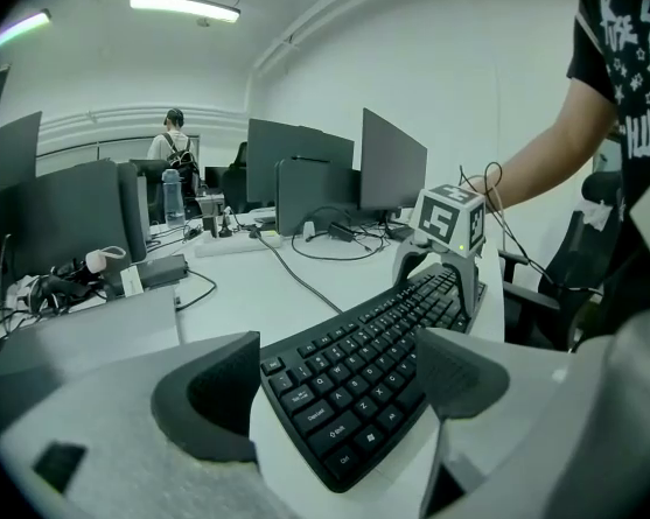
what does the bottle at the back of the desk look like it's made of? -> It looks like clear plastic.
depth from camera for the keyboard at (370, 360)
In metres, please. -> 0.160
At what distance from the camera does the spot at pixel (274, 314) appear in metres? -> 0.254
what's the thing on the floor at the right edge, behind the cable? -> It's a black office chair.
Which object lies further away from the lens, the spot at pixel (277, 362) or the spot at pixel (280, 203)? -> spot at pixel (280, 203)
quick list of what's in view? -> A keyboard, several monitors, a water bottle, cables, a cube with black-and-white markers, an office chair and two people.
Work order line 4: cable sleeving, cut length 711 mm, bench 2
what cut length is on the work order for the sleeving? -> 711 mm
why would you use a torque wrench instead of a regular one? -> It lets you tighten a fastener to a set torque so you don't over- or under-tighten it.
